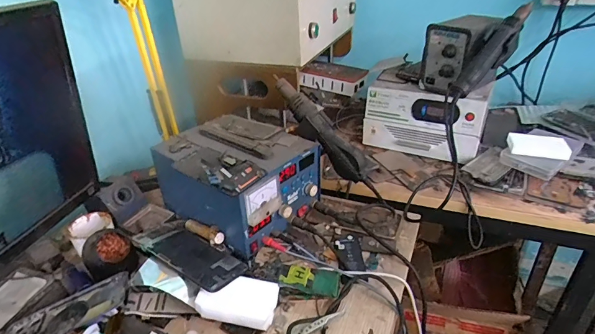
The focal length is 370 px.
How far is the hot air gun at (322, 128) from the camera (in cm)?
64.6
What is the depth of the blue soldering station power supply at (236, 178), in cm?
63.9
